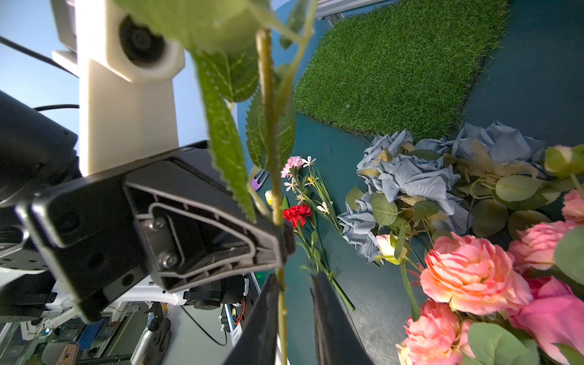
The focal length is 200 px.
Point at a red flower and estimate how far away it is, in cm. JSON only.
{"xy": [297, 214], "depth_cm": 44.0}
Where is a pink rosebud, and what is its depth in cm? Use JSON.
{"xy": [532, 250], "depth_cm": 18.7}
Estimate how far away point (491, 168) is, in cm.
23.5
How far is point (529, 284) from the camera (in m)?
0.18
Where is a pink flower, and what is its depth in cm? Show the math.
Position in the image: (469, 276)
Edges: (470, 312), (486, 239)
Size in the image = √((486 - 470)² + (312 - 239)²) = 75 px
True size ≈ 6.1 cm
Depth = focal length · true size / size in the image = 200 · 6.1 / 75 = 16.3 cm
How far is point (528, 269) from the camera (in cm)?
18.4
